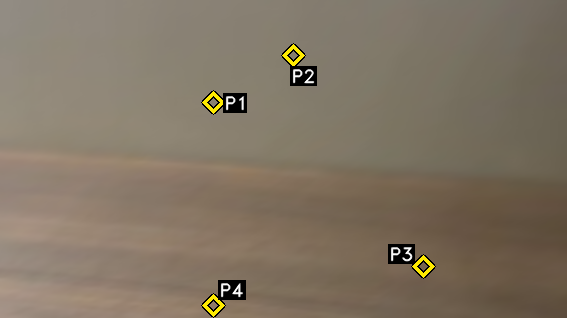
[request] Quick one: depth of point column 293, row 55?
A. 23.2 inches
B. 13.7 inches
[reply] A
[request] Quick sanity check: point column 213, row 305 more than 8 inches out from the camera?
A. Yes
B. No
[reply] A
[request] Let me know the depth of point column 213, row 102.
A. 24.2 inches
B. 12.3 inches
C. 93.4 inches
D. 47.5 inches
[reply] A
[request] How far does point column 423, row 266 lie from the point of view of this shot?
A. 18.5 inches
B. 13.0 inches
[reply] A
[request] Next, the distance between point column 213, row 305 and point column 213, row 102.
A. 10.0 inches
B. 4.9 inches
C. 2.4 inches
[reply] A
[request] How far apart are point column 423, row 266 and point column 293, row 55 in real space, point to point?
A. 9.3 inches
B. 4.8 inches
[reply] A
